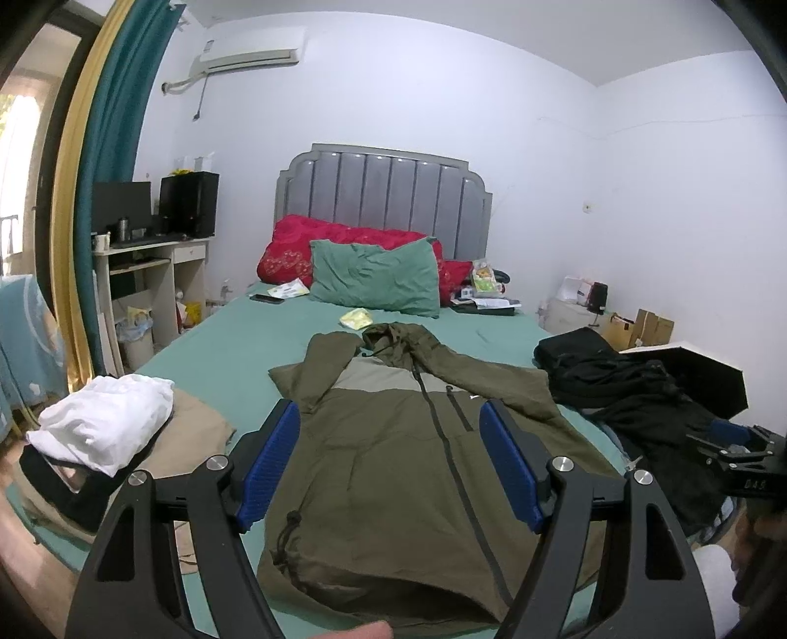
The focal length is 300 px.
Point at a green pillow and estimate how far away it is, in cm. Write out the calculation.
Pixel: (367, 275)
Opposite edges: (313, 278), (438, 277)
Size in pixels = sqrt((438 - 313)^2 + (278 - 277)^2) = 125 px
Real size: about 59.4 cm
Distance = focal length * real size / size in pixels = 300 * 59.4 / 125 = 142.6 cm
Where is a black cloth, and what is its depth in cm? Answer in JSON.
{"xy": [629, 395], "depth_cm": 53.7}
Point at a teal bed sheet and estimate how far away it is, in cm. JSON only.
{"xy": [222, 360], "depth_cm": 72.3}
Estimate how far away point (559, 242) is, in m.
2.05
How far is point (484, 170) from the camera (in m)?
1.83
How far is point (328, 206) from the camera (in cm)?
181.2
